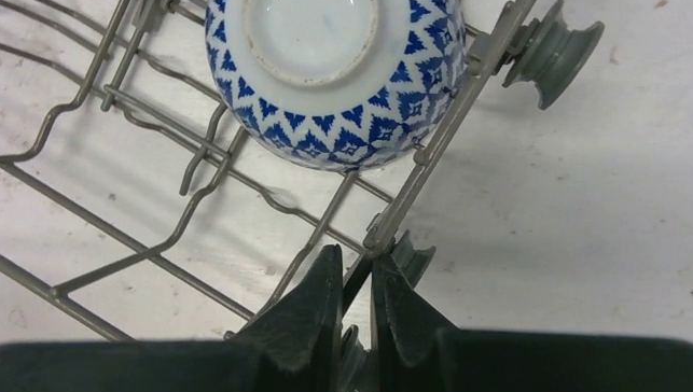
Find the depth of point 203,332.
1: 167 millimeters
2: 73 millimeters
3: 252 millimeters
4: 111 millimeters
Answer: 3
Estimate the distance between the camera and point 559,46.
1: 92 millimeters
2: 161 millimeters
Answer: 2
in the picture how much farther away point 572,24 is than point 316,349
1: 31 millimeters
2: 133 millimeters
3: 64 millimeters
Answer: 2
